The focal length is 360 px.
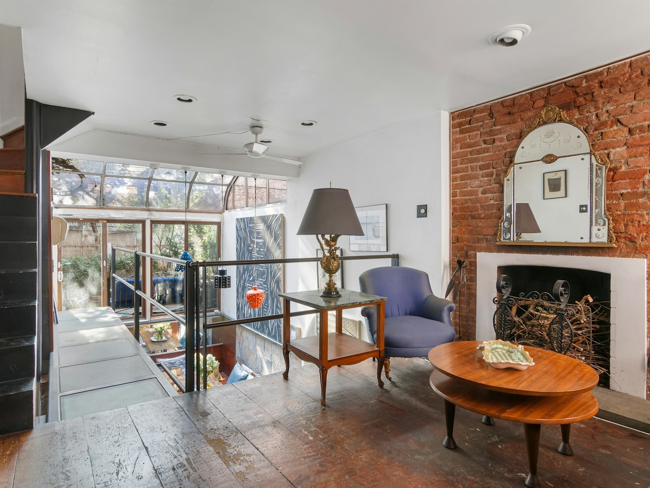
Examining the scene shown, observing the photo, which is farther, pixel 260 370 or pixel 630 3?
pixel 260 370

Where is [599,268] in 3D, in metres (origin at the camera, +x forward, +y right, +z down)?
(2.83, 2.05, 0.19)

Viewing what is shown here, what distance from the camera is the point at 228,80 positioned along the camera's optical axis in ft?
9.65

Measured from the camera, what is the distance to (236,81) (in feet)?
9.75

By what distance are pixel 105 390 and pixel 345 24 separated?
9.88 feet

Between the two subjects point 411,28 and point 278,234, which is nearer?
point 411,28

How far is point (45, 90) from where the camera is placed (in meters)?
3.02

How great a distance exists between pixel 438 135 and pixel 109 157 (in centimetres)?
375

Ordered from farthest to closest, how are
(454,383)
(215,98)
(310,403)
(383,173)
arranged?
(383,173) → (215,98) → (310,403) → (454,383)

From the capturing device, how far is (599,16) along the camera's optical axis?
218cm

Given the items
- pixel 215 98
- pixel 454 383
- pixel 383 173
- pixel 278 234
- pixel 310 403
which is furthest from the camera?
pixel 278 234

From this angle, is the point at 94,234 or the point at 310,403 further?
the point at 94,234

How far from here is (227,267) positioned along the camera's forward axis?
333 inches

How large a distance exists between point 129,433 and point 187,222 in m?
6.53

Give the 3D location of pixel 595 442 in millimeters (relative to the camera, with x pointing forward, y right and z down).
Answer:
(2002, 1435, 1056)

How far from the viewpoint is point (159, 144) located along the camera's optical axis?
456cm

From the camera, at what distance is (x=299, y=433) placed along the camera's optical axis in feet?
6.68

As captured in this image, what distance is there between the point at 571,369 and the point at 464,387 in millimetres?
545

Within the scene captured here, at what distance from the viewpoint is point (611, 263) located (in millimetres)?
2764

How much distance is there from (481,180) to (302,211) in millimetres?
2894

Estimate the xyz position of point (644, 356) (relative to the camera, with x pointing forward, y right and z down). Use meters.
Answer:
(2.64, 2.22, 0.78)

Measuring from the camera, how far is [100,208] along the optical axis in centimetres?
703

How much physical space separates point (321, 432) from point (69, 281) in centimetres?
685
